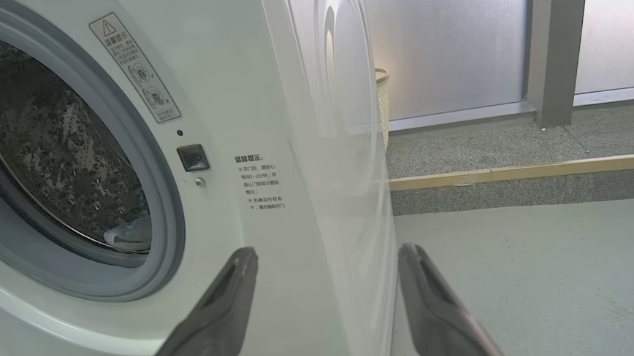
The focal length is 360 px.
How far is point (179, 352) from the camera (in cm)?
7.1
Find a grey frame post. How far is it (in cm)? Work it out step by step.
Position in the image: (554, 56)
Edges: (530, 34), (581, 36)
Apparent size = sqrt((581 - 530)^2 + (36 - 34)^2) = 51 px
Physical size: about 12.4 cm
Distance from the camera = focal length * physical size / apparent size = 360 * 12.4 / 51 = 87.5 cm
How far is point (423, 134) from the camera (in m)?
1.124
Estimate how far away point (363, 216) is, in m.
0.449
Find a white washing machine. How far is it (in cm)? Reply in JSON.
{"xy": [120, 102], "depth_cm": 27.9}
